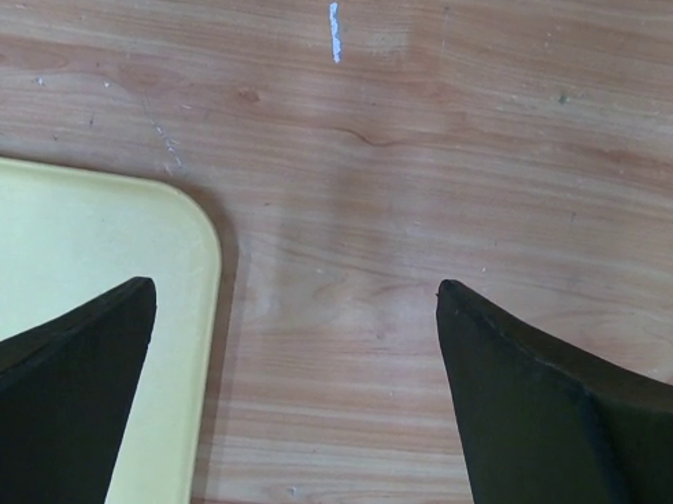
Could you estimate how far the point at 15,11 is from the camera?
0.730 feet

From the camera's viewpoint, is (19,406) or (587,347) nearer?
(19,406)

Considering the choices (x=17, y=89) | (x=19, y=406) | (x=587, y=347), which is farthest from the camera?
(x=587, y=347)

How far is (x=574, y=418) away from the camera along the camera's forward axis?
74mm

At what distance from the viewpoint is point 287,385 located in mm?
254

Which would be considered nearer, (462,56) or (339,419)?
(462,56)

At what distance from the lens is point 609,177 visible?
24.8 centimetres

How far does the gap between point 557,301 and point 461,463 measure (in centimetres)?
9.0

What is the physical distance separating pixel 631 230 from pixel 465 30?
0.121 m

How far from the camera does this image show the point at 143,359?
0.466 ft

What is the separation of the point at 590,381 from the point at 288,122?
18.3cm

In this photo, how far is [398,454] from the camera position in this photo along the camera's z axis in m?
0.262

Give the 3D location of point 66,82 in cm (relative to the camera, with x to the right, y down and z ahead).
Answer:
(-12.0, -7.5, 22.8)

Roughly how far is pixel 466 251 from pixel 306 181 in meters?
0.081

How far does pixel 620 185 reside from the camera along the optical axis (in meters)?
0.249

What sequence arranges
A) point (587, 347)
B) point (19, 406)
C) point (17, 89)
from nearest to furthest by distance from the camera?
point (19, 406) < point (17, 89) < point (587, 347)

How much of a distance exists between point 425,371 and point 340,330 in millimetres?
45

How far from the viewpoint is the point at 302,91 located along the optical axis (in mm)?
235

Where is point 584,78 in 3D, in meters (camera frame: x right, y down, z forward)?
(0.113, -0.079, 0.241)

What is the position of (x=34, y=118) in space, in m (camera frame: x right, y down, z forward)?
(-0.135, -0.060, 0.230)

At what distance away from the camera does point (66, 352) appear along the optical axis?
9.7cm

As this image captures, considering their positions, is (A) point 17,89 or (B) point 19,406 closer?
(B) point 19,406

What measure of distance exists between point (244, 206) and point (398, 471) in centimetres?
14.7
